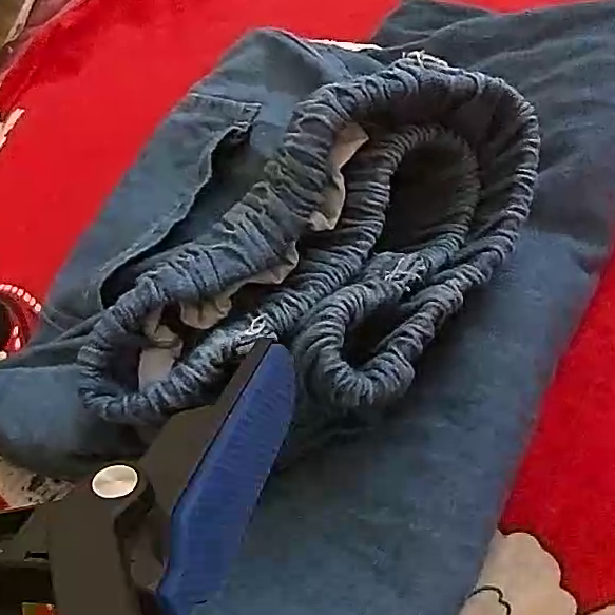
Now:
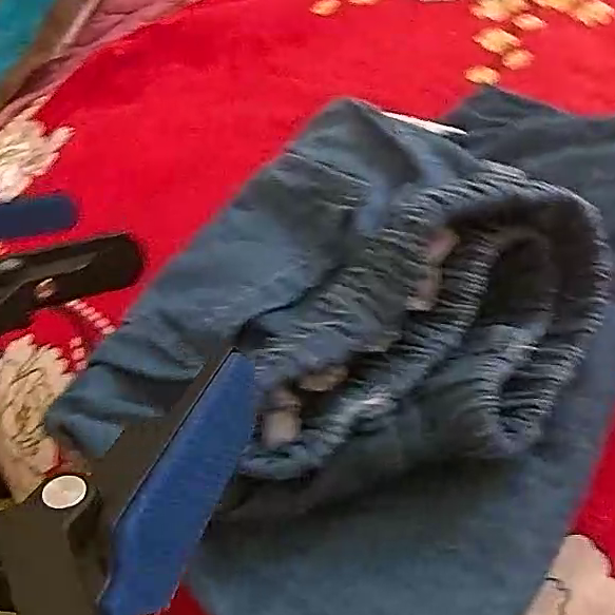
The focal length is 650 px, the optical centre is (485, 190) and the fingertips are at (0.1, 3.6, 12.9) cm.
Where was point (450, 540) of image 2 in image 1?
[355, 534]
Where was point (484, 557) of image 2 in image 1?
[399, 561]
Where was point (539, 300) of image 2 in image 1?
[455, 221]
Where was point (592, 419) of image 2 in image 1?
[524, 374]
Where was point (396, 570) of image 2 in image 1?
[295, 576]
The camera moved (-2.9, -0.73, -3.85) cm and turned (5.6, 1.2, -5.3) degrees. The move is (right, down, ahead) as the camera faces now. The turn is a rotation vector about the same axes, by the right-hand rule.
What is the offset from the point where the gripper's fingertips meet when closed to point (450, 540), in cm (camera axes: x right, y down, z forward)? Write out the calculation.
Match in image 1: (355, 534)
Lens distortion: too large to triangulate
Depth ≈ 16.0 cm
Right of the camera ≈ -0.9 cm
Down from the camera ≈ 9.6 cm
From the fingertips = (right, down, depth) − fingertips = (-0.9, 9.6, 16.0) − (0.1, 3.6, 12.9) = (-1.0, 6.0, 3.1) cm
Between the fingers? no
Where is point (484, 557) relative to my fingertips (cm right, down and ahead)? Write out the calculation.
Match in image 1: (399, 561)
Lens distortion: too large to triangulate
Depth ≈ 15.3 cm
Right of the camera ≈ 0.0 cm
Down from the camera ≈ 9.8 cm
From the fingertips = (right, down, depth) − fingertips = (0.0, 9.8, 15.3) − (0.1, 3.6, 12.9) = (-0.1, 6.2, 2.4) cm
Between the fingers? no
